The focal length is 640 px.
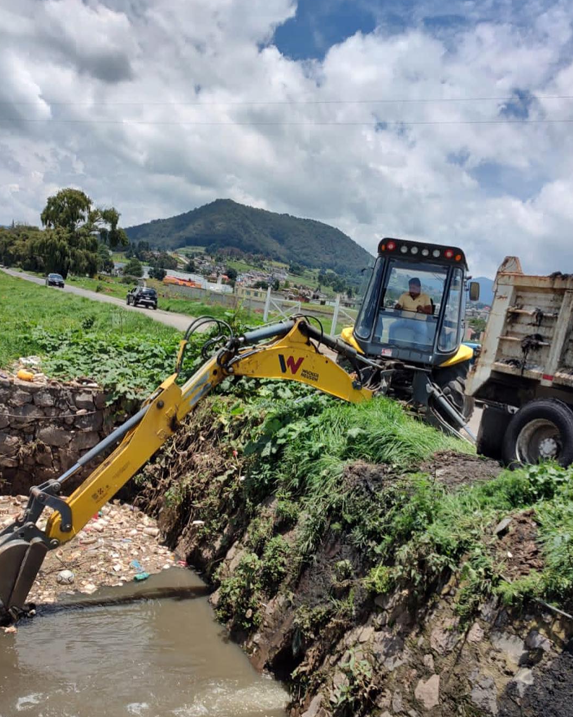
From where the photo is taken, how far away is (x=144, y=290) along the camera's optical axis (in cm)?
3654

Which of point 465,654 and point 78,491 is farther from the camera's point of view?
point 78,491

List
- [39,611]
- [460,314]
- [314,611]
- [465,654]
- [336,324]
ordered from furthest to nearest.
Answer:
[336,324]
[460,314]
[39,611]
[314,611]
[465,654]

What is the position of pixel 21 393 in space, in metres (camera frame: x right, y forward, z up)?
(-3.58, 8.78, -0.47)

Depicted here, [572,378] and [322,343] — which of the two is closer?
[572,378]

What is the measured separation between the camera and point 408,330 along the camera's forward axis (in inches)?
329

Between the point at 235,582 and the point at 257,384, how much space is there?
3071 mm

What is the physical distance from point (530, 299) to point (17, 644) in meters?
5.80

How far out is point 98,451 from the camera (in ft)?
18.0

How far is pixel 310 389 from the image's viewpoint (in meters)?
8.12

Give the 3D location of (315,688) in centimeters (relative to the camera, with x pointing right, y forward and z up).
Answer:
(22, 469, -243)

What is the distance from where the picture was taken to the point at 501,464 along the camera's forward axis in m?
6.31

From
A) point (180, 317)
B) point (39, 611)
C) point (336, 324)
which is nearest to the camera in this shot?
point (39, 611)

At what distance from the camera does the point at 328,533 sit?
18.2 feet

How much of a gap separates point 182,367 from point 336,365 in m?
3.34

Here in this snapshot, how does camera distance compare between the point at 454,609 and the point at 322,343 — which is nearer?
the point at 454,609

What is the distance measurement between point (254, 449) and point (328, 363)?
1257mm

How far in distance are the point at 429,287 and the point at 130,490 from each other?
501 cm

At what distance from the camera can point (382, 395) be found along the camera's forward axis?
7474 mm

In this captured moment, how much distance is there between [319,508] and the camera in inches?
223

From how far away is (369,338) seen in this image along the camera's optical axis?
331 inches

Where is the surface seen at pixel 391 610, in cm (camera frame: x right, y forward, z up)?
(74, 450, -178)

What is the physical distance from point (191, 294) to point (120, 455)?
129 ft
